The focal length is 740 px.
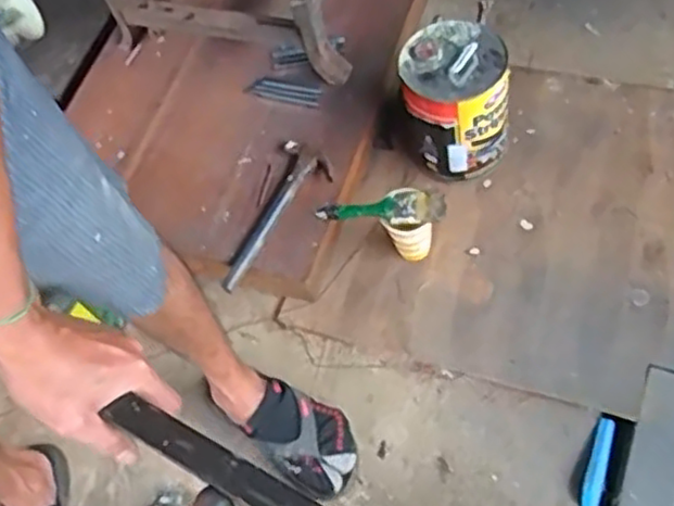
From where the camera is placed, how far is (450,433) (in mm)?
1067

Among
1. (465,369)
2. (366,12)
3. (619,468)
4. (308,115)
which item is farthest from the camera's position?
(366,12)

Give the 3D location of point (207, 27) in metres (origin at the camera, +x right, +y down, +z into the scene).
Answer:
(-0.221, -0.392, 1.297)

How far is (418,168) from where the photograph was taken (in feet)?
4.165

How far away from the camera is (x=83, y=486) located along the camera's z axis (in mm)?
1115

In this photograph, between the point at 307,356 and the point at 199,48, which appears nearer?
the point at 307,356

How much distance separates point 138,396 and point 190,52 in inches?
39.96

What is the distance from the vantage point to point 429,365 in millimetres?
1115

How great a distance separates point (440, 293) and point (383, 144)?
1.010 feet

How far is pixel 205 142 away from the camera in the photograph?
1.327 metres

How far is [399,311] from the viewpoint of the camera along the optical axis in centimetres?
115.9

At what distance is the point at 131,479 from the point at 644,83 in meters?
1.085

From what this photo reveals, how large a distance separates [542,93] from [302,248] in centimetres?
54.1

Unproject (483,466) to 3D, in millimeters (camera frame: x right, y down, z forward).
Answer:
(209, 300, 1036)

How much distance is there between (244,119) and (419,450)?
2.119ft

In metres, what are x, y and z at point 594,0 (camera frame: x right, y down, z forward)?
(0.501, -0.490, 1.391)

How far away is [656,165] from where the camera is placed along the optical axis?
3.938 feet

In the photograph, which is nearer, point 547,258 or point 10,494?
point 10,494

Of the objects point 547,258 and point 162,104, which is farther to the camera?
point 162,104

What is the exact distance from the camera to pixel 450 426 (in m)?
1.071

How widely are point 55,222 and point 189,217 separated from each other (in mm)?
597

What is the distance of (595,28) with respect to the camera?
137.5 centimetres

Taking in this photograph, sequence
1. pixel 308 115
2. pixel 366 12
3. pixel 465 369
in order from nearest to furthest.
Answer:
pixel 465 369
pixel 308 115
pixel 366 12
